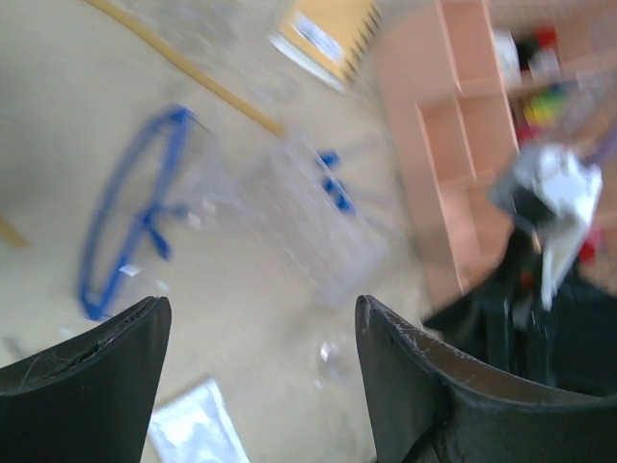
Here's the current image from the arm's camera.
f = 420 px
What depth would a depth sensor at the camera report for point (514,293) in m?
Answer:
about 0.23 m
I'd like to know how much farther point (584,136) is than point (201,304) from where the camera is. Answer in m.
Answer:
about 0.22 m
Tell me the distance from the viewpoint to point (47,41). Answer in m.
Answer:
about 0.27 m
